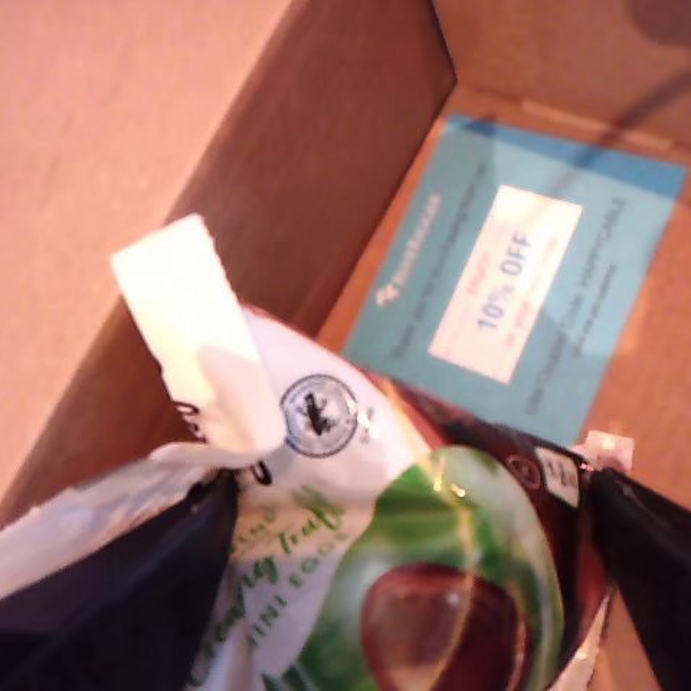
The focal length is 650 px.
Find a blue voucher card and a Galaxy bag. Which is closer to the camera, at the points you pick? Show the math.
Blue voucher card: at (526, 287), depth ≈ 15.6 cm
Galaxy bag: at (351, 576), depth ≈ 10.3 cm
Comparison: 10.3 < 15.6
Answer: Galaxy bag
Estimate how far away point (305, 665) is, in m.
0.103
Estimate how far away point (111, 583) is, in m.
0.090
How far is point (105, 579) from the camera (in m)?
0.091
